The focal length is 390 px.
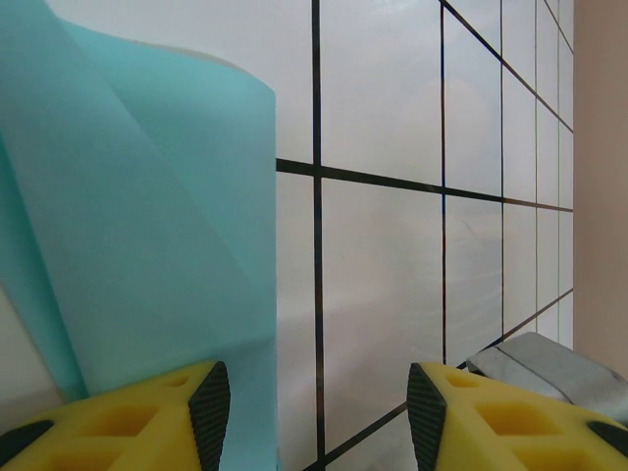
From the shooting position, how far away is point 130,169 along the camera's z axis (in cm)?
8.5

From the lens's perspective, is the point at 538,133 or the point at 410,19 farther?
the point at 538,133

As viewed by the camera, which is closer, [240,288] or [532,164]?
[240,288]

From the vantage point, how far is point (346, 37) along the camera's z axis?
0.468 ft

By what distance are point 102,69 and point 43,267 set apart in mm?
42

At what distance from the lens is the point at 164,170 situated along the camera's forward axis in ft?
0.30

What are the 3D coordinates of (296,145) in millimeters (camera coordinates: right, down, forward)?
(-5, -29, 124)

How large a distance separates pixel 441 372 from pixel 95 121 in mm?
90

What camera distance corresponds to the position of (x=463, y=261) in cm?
22.5

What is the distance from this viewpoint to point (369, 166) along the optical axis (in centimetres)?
15.4

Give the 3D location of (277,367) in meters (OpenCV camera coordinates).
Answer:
(-0.011, 0.040, 0.118)

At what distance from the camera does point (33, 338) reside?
72 mm

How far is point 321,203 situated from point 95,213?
72 millimetres

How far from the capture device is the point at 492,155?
0.26 m

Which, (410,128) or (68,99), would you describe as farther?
(410,128)

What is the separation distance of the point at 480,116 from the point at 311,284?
0.18 m

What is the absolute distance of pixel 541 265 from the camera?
366 millimetres
